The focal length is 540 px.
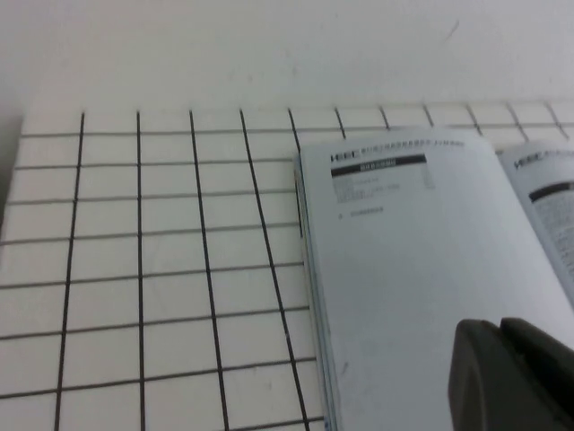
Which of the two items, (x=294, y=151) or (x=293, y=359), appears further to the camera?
(x=294, y=151)

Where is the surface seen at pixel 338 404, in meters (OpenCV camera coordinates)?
(0.033, 0.124, 0.359)

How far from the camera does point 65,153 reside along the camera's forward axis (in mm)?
499

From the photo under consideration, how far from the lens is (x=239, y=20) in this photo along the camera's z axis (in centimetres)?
47.6

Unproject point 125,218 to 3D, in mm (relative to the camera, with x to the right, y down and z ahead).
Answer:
(-137, 1, 453)

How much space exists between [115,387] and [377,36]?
1.261 feet

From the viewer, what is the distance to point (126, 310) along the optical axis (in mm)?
394

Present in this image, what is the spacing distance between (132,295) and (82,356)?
0.181 feet

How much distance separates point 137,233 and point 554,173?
38.1 centimetres

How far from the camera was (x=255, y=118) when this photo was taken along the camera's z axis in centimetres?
56.4

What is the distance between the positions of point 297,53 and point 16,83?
25.8cm

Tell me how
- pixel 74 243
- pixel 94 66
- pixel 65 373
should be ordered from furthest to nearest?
pixel 94 66 → pixel 74 243 → pixel 65 373

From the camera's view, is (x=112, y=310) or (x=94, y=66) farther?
(x=94, y=66)

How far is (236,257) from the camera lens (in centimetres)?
43.7

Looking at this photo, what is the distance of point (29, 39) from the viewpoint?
45.5 cm

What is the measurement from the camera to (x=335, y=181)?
1.594ft

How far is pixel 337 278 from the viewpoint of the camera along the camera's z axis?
1.393 feet

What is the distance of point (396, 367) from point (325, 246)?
4.48 inches

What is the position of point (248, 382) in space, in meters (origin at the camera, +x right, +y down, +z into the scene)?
(-0.027, 0.112, 0.366)

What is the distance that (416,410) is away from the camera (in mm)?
360

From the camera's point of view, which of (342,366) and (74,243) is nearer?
(342,366)

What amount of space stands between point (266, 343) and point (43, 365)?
15.0 centimetres

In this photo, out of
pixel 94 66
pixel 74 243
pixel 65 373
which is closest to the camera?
pixel 65 373
